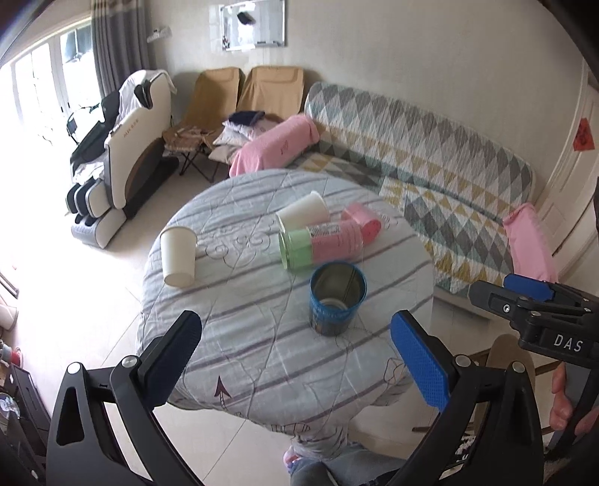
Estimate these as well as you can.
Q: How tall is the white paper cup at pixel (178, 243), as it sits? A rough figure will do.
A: 7 cm
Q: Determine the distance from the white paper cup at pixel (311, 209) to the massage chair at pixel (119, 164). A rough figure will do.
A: 152 cm
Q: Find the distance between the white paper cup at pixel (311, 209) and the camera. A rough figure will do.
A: 41 cm
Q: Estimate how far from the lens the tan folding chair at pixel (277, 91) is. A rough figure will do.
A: 137 cm
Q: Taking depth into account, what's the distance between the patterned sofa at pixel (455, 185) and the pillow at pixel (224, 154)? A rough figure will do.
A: 145 cm
